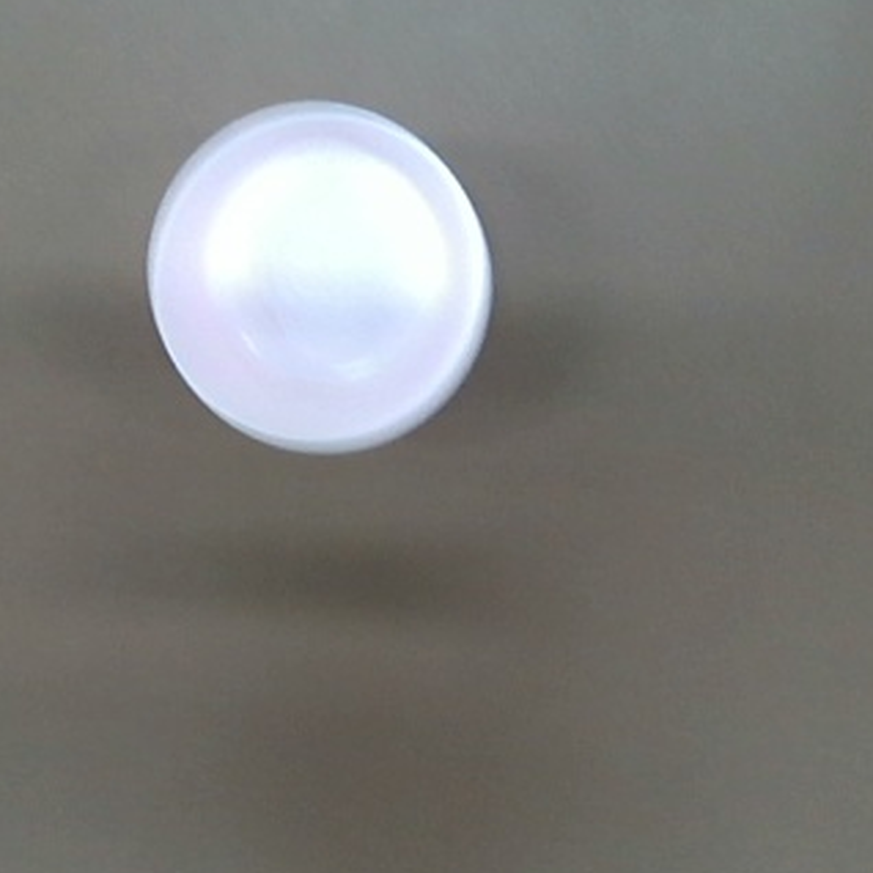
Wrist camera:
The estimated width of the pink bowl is 12.0 centimeters.
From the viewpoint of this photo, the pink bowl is 41.7 centimeters away.
